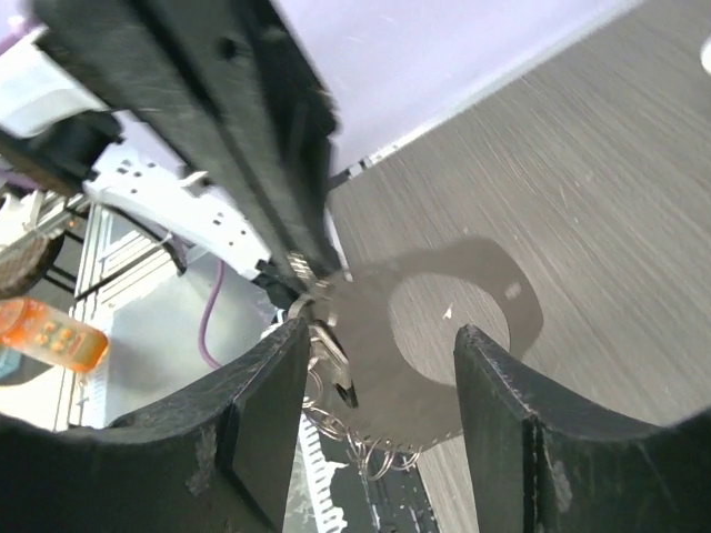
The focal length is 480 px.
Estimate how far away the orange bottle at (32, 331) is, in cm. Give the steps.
Actual size ≈ 7.9 cm
Endpoints: (23, 352), (46, 304)
Size in the image = √((46 - 23)² + (352 - 304)²) = 53 px
Distance = focal length · actual size / size in the image = 480 · 7.9 / 53 = 71.5 cm
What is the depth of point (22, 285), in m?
1.518
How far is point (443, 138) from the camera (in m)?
0.752
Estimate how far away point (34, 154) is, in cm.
44.6
